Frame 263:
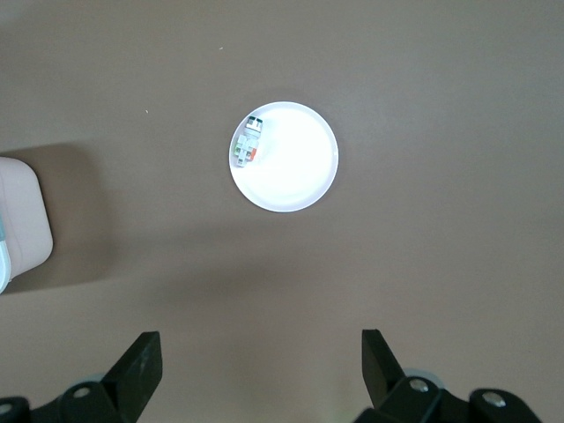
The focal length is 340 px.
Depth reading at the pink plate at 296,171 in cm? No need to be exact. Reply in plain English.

59 centimetres from the camera.

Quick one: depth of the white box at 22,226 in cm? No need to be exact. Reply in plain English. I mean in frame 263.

Roughly 54 centimetres.

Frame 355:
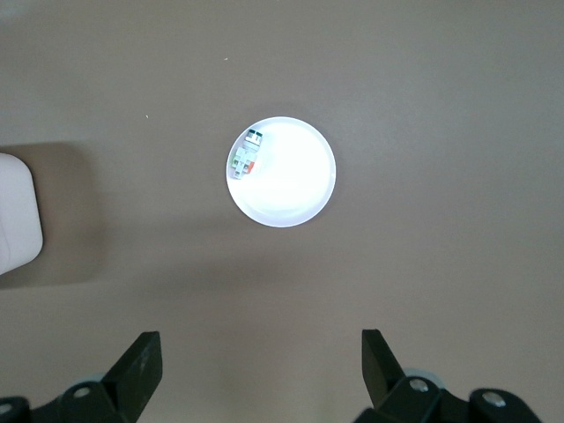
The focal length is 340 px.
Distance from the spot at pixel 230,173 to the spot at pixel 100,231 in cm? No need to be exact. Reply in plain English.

Looks like 26 centimetres.

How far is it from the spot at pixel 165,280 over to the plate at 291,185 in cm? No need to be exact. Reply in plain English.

About 29 centimetres, straight-line.

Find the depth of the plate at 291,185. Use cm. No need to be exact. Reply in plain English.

Roughly 59 centimetres from the viewpoint.

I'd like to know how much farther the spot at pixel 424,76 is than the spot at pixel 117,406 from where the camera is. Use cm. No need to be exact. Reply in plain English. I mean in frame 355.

The spot at pixel 424,76 is farther by 45 centimetres.

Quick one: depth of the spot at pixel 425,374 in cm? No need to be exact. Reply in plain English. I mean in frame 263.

64 centimetres or so.

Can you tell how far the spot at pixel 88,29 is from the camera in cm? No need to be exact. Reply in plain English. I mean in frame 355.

It's roughly 57 centimetres from the lens.

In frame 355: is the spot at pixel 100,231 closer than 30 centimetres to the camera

No

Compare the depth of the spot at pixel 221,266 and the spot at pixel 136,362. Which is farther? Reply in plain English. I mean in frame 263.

The farther one is the spot at pixel 221,266.

